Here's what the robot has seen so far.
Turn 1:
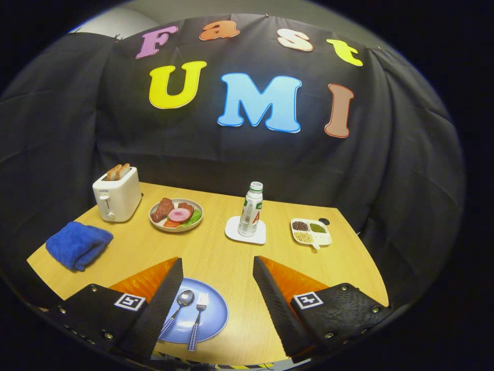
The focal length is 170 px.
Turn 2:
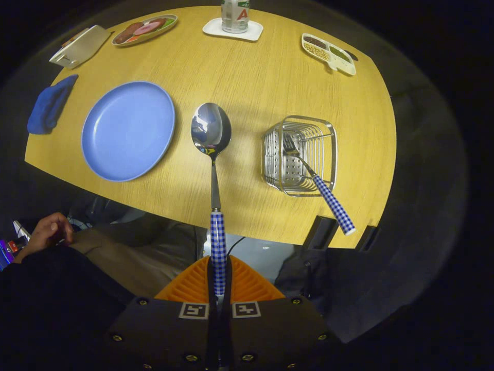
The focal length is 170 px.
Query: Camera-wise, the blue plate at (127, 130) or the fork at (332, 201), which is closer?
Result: fork
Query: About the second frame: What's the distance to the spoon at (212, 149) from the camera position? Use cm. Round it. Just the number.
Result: 16
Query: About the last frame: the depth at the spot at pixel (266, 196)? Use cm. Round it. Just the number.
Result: 29
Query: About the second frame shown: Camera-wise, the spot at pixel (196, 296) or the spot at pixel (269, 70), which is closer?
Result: spot at pixel (196, 296)
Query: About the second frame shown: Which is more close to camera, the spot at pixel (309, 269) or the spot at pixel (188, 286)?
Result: spot at pixel (188, 286)
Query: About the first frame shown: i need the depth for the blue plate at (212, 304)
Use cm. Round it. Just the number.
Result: 27
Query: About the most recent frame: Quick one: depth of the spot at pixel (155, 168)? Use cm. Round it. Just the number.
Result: 26
